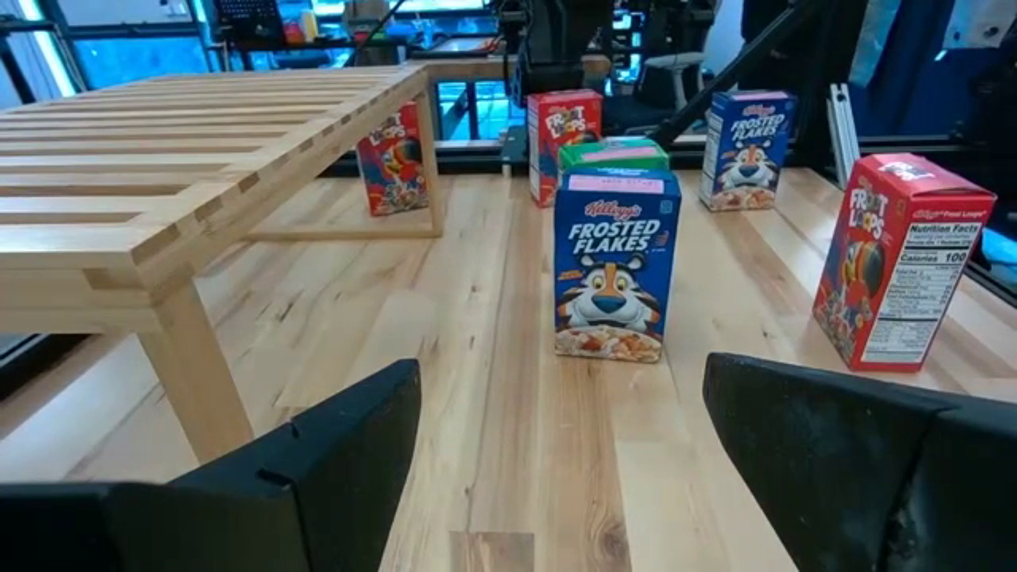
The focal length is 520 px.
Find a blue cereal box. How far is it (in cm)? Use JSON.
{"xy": [615, 205], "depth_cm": 31.4}
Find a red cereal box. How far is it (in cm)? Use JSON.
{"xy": [390, 156], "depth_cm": 59.8}
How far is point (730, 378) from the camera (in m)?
0.095
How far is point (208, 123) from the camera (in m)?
0.292
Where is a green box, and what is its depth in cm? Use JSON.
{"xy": [633, 153], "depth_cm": 36.4}
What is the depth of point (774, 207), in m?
0.618
